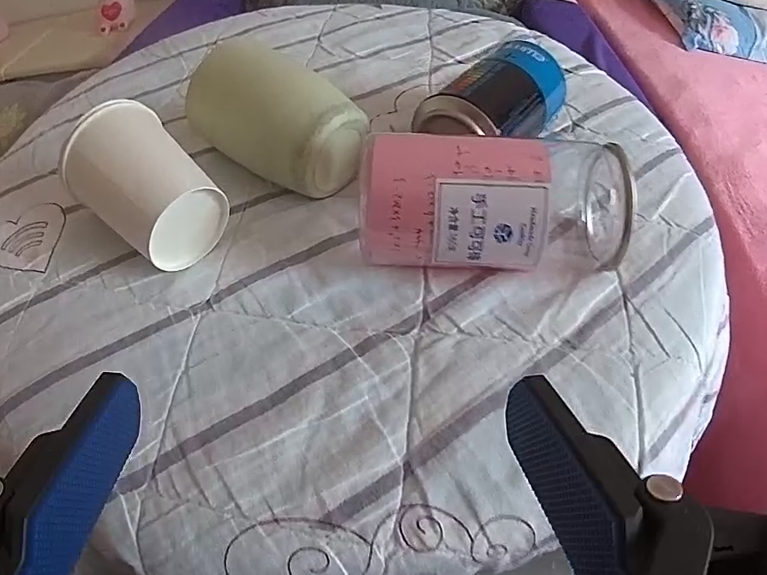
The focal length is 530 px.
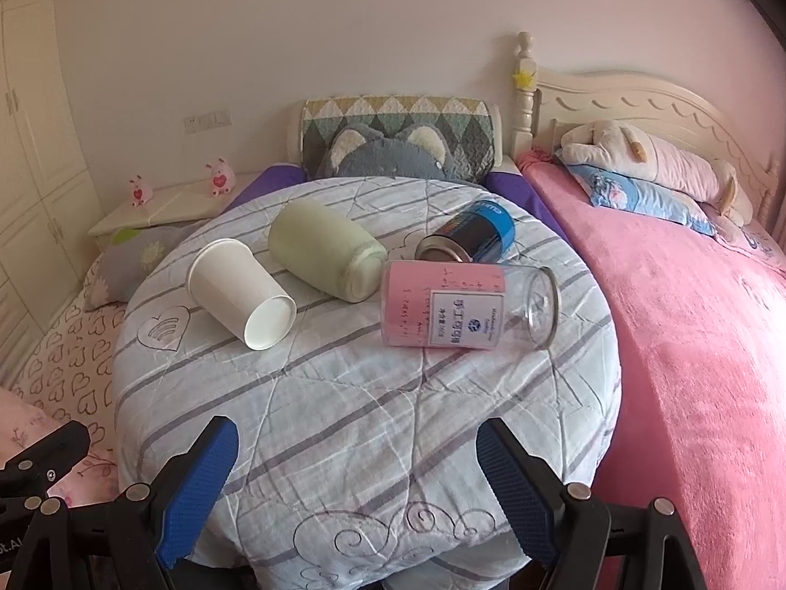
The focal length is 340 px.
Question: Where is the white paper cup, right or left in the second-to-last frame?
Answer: left

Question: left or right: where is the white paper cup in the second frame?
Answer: left

